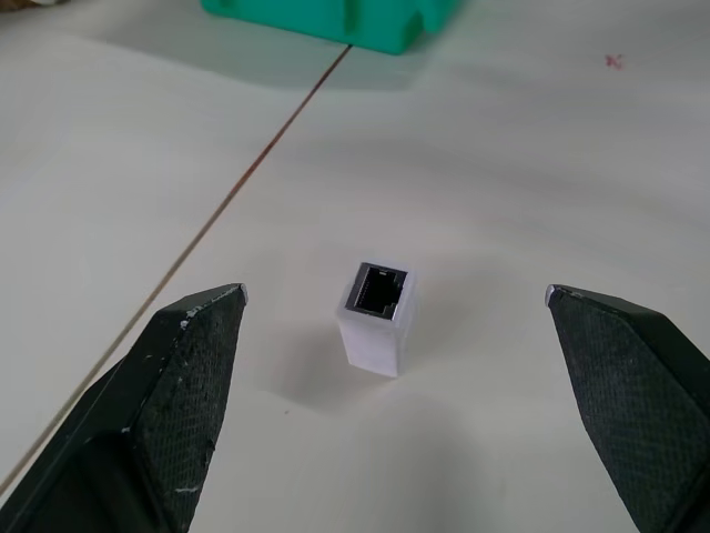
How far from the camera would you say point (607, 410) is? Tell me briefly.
Estimated at 7.8 cm.

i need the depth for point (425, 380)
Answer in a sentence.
The depth is 13.4 cm.

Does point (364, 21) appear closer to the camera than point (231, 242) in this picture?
No

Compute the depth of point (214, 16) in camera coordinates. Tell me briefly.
Roughly 26.8 cm from the viewpoint.

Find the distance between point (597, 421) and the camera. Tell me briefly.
Maybe 8.1 cm.

